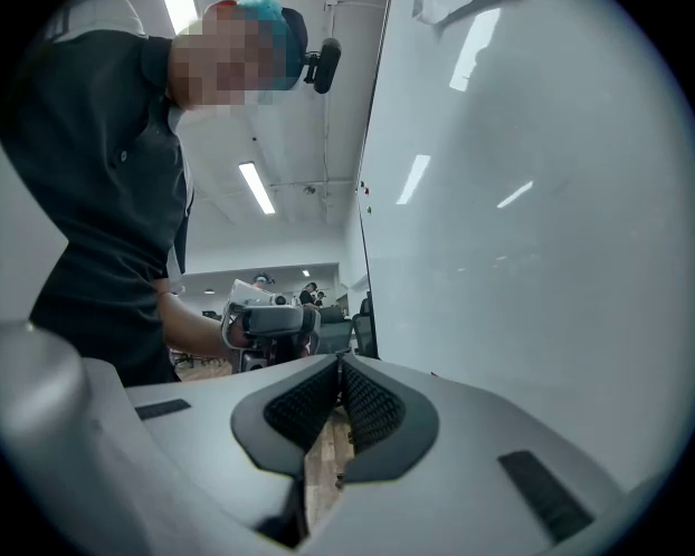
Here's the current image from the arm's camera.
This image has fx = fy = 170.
quick check: the spot at pixel x=283, y=233 or the spot at pixel x=348, y=133 closer to cam?
=> The spot at pixel x=348, y=133.
From this vantage point, how far off is the spot at pixel x=284, y=139?
=> Approx. 1.55 m.
From where the camera sits, does the spot at pixel x=270, y=229 lie nearer than the spot at pixel x=239, y=336?
=> No.
depth of the spot at pixel x=305, y=126
=> Approx. 1.44 m.
